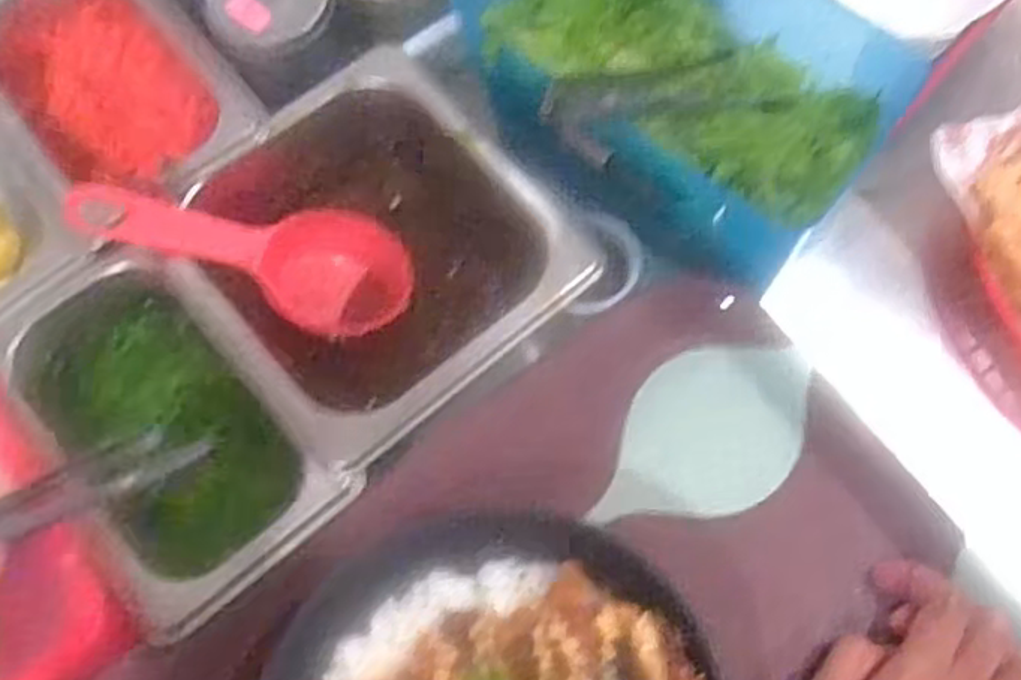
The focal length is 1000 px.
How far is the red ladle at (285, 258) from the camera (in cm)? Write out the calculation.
Edge pixels: (68, 221), (412, 258)
Real size ≈ 17.0 cm
Size in pixels = √((412 − 68)² + (258 − 221)²) = 346 px
Distance from the camera = focal length × real size ÷ size in pixels = 1000 × 17.0 ÷ 346 = 49.1 cm
